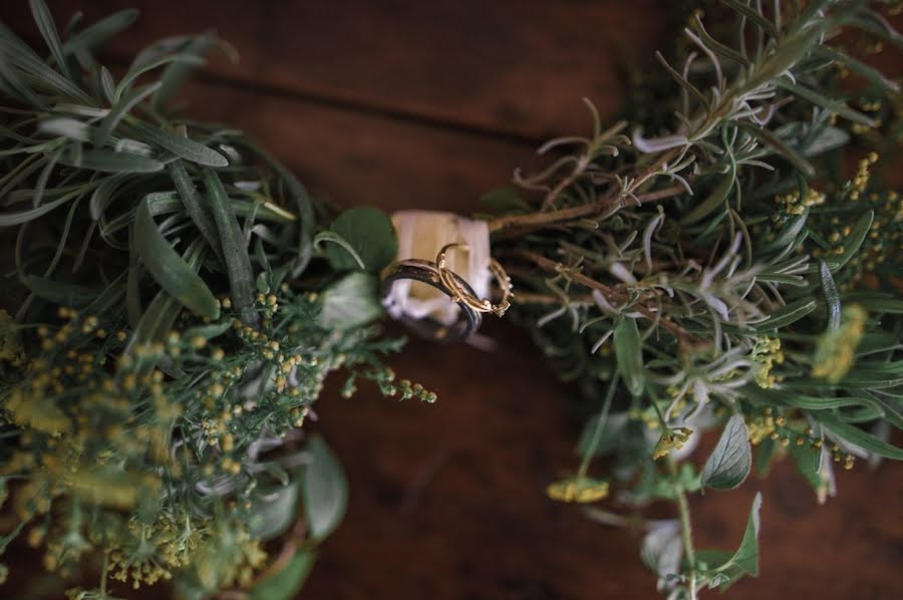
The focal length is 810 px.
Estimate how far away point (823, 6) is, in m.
0.155
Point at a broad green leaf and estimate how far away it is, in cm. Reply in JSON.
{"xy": [171, 267], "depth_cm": 16.2}
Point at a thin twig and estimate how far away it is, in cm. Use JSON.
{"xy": [577, 210], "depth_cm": 19.0}
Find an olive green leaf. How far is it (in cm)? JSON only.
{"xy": [729, 458], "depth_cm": 17.4}
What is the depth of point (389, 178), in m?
0.249
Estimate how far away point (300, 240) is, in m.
0.192
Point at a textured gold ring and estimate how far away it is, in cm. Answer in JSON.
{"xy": [468, 292], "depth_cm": 17.9}
